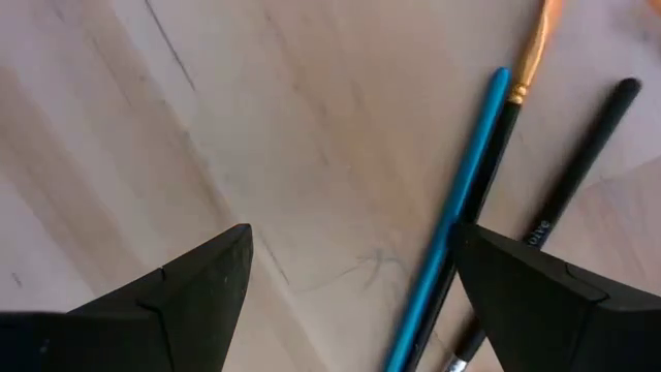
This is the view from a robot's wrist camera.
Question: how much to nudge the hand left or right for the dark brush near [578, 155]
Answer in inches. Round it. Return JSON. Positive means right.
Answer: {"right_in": 3}

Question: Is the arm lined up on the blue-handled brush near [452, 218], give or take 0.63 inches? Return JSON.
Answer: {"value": false}

